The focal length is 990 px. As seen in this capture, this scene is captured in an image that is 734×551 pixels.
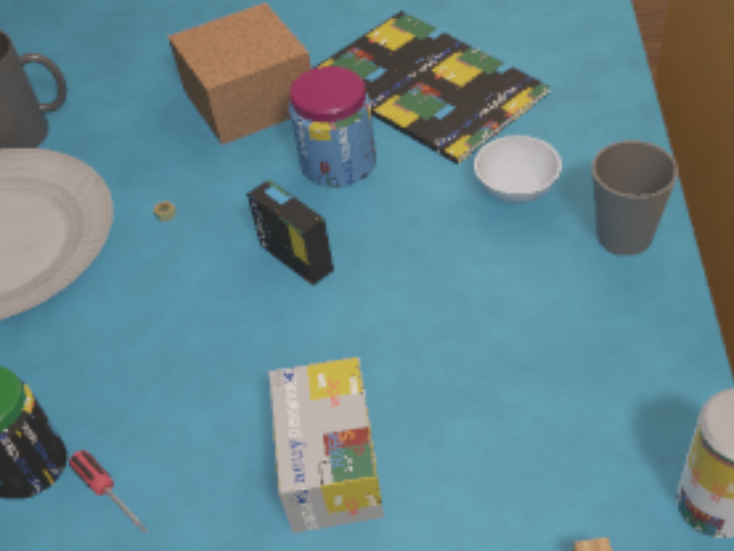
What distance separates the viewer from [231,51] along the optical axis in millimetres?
1129

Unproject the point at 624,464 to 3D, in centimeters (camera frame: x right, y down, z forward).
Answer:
(21.8, 16.0, 80.9)

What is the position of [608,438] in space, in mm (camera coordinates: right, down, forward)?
(208, 140, 829)

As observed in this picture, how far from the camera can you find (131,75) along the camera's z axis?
49.06 inches

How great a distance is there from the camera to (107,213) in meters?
1.051

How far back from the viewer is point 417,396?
0.880 meters

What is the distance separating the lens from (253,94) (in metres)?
1.118

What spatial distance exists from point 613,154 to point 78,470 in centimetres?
57.0

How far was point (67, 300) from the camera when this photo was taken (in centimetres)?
100.2

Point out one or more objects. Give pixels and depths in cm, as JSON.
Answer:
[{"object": "box", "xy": [324, 446], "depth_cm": 77.6}, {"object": "can", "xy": [732, 462], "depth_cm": 67.2}]

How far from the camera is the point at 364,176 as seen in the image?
1.073 meters

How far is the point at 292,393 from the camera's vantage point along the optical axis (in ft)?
2.673
